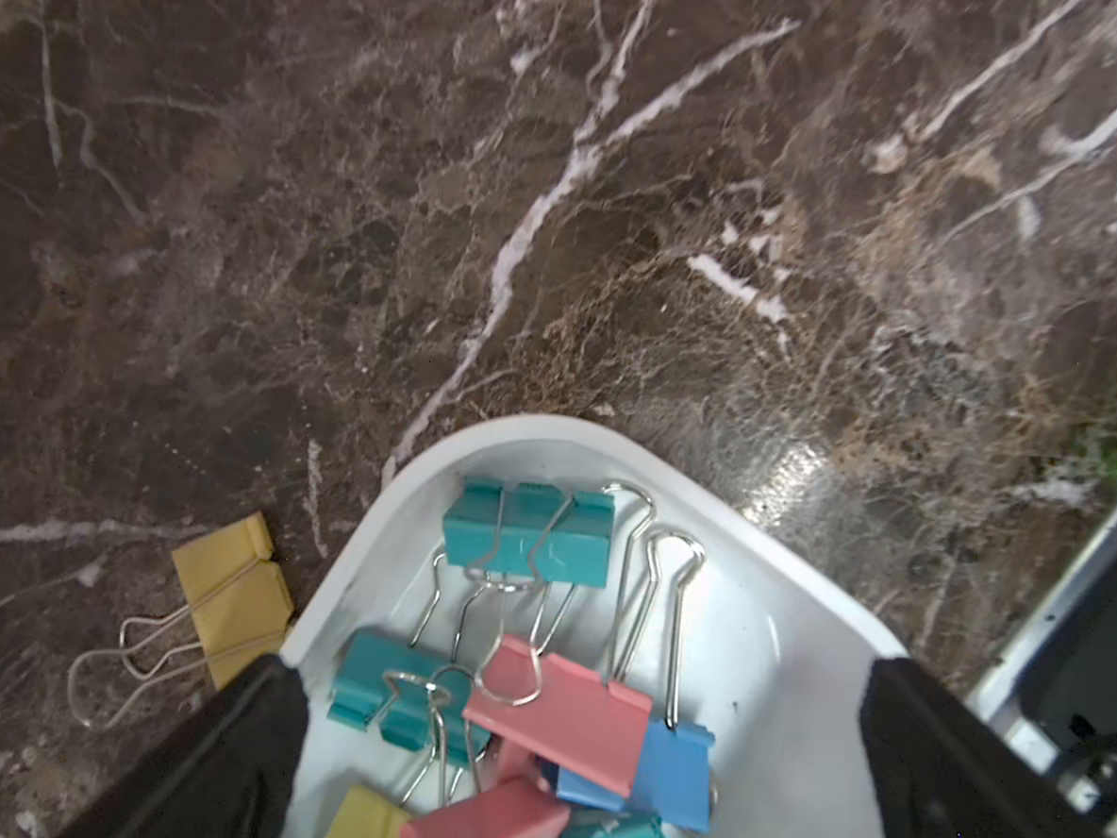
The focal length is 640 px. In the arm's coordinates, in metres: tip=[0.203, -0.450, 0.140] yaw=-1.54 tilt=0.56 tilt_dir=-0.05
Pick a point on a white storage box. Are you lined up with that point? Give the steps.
White storage box: pixel (782, 641)
Where the gripper would land: (565, 540)
Error right in the picture ≈ 0.074 m
Error up in the picture ≈ -0.036 m
Picture right, in the arm's axes = (cos(yaw), sin(yaw)) = (cos(-1.54), sin(-1.54)) = (0.031, -1.000)
Picture up, in the arm's axes = (-sin(yaw), cos(yaw)) = (1.000, 0.031)
Move = error right * picture right + error up * picture up = 0.074 * (0.031, -1.000) + (-0.036) * (1.000, 0.031) = (-0.034, -0.075) m
Target = tip + move = (0.203, -0.450) + (-0.034, -0.075) = (0.169, -0.525) m
Distance to move = sqrt((-0.034)^2 + (-0.075)^2) = 0.082 m
Lined up (within 0.02 m)? 0.082 >= 0.02, so no
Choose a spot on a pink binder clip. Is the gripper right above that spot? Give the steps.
Pink binder clip: pixel (580, 719)
Where the gripper would land: (565, 540)
Error right in the picture ≈ 0.005 m
Error up in the picture ≈ -0.046 m
Picture right, in the arm's axes = (cos(yaw), sin(yaw)) = (cos(-1.54), sin(-1.54)) = (0.031, -1.000)
Picture up, in the arm's axes = (-sin(yaw), cos(yaw)) = (1.000, 0.031)
Move = error right * picture right + error up * picture up = 0.005 * (0.031, -1.000) + (-0.046) * (1.000, 0.031) = (-0.046, -0.006) m
Target = tip + move = (0.203, -0.450) + (-0.046, -0.006) = (0.157, -0.456) m
Distance to move = sqrt((-0.046)^2 + (-0.006)^2) = 0.046 m
Lined up (within 0.02 m)? 0.046 >= 0.02, so no
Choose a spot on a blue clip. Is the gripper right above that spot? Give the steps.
Blue clip: pixel (499, 523)
Where the gripper would land: (565, 540)
Error right in the picture ≈ -0.020 m
Error up in the picture ≈ 0.005 m
Picture right, in the arm's axes = (cos(yaw), sin(yaw)) = (cos(-1.54), sin(-1.54)) = (0.031, -1.000)
Picture up, in the arm's axes = (-sin(yaw), cos(yaw)) = (1.000, 0.031)
Move = error right * picture right + error up * picture up = -0.020 * (0.031, -1.000) + 0.005 * (1.000, 0.031) = (0.004, 0.020) m
Target = tip + move = (0.203, -0.450) + (0.004, 0.020) = (0.207, -0.430) m
Distance to move = sqrt(0.004^2 + 0.020^2) = 0.02040 m
Lined up (within 0.02 m)? 0.02040 >= 0.02, so no
